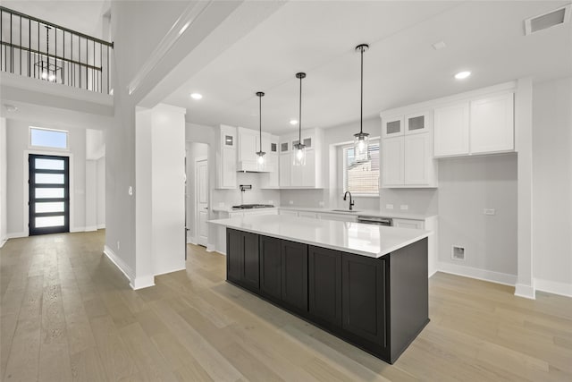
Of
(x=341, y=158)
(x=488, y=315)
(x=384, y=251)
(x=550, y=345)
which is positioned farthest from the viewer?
(x=341, y=158)

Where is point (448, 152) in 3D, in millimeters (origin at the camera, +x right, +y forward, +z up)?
(2437, 3805, 577)

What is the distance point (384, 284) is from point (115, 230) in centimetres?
460

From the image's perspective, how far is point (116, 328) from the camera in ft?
8.02

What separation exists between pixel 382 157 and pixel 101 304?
465cm

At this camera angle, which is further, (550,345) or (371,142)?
(371,142)

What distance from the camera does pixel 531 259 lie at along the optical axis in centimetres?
321

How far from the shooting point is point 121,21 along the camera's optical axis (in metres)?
4.02

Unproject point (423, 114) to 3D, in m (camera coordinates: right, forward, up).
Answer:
(2.18, 4.03, 1.22)

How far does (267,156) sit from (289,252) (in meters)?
3.70

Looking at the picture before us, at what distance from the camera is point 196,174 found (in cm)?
632

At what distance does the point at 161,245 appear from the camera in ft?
13.3

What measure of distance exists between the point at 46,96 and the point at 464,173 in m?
6.45

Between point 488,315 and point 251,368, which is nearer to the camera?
point 251,368

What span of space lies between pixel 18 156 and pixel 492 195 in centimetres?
1092

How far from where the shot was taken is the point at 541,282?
3.36 m

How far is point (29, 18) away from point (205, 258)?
4.56m

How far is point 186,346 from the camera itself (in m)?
2.17

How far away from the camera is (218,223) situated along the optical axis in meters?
3.36

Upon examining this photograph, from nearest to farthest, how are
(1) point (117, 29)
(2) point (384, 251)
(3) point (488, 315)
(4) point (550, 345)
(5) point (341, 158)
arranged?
1. (2) point (384, 251)
2. (4) point (550, 345)
3. (3) point (488, 315)
4. (1) point (117, 29)
5. (5) point (341, 158)

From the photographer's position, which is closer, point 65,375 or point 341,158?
point 65,375

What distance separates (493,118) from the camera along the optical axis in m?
3.44

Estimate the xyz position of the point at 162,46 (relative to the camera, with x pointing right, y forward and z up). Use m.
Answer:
(-1.20, 2.45, 1.39)
